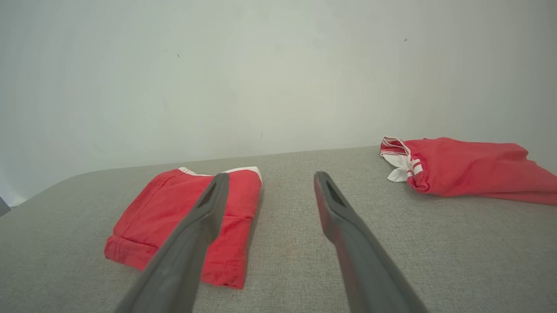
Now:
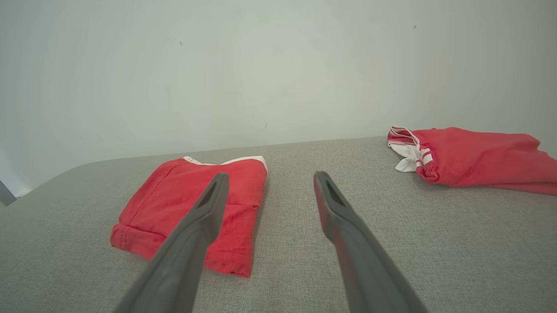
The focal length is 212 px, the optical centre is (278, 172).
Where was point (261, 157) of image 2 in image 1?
[255, 168]
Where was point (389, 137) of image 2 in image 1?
[381, 147]
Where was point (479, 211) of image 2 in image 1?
[469, 220]
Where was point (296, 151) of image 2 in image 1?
[290, 161]
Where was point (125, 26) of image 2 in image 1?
[124, 39]
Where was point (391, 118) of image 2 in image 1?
[385, 128]
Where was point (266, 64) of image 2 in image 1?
[262, 76]
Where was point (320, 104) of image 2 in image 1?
[315, 114]
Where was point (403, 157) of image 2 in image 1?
[395, 167]
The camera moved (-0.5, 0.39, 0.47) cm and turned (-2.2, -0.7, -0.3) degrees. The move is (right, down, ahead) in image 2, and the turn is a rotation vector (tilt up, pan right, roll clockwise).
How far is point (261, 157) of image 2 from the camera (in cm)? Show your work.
In image 1: (255, 168)
Lens distortion: small
Corrected for the turn = (255, 168) rotated by (2.2, 0.7, 0.3) degrees = (258, 160)
Disparity in x = 258 - 261 = -3 px, too small to triangulate
Estimated depth: about 32.7 cm
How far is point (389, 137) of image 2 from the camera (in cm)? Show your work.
In image 1: (381, 147)
Lens distortion: small
Corrected for the turn = (381, 147) rotated by (2.2, 0.7, 0.3) degrees = (385, 139)
Disparity in x = 385 - 389 = -4 px, too small to triangulate
Estimated depth: about 41.1 cm
